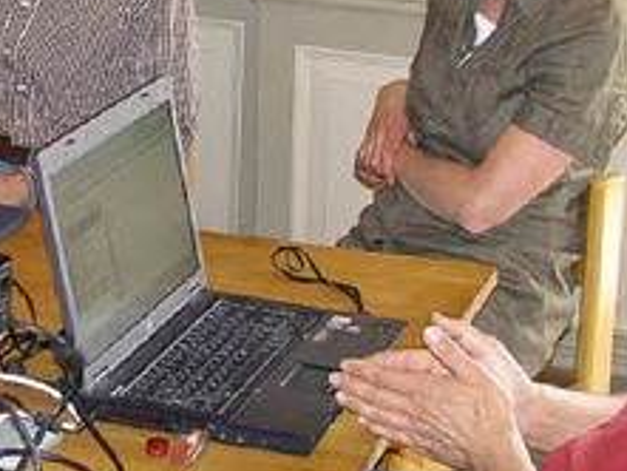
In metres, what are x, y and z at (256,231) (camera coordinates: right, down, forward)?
(-0.12, -0.01, 4.03)

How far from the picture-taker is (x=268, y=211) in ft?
13.1

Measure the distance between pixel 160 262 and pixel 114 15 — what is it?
1.07 meters

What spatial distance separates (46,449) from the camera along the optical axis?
1854 mm

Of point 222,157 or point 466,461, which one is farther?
point 222,157

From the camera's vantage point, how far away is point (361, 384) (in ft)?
6.27

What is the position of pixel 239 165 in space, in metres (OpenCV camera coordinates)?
(-0.16, -0.15, 4.05)

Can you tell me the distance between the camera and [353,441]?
195 centimetres

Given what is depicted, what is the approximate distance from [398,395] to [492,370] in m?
0.15

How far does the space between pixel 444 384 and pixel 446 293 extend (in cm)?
59

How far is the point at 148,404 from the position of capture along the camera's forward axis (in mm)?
1925

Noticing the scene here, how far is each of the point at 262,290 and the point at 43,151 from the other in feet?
1.96

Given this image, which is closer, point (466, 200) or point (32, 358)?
point (32, 358)

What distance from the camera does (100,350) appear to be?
1948mm

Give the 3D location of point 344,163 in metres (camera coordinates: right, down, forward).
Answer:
(0.06, -0.15, 3.87)

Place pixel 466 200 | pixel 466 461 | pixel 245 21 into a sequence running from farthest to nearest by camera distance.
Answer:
pixel 245 21 > pixel 466 200 > pixel 466 461

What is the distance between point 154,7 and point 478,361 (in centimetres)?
134

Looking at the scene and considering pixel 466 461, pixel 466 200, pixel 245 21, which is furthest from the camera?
pixel 245 21

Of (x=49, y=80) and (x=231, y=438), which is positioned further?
(x=49, y=80)

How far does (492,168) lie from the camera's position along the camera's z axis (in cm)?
265

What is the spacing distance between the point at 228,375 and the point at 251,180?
2034 mm

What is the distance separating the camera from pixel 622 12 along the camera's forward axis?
2708 millimetres

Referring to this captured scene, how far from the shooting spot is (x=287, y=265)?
2437mm
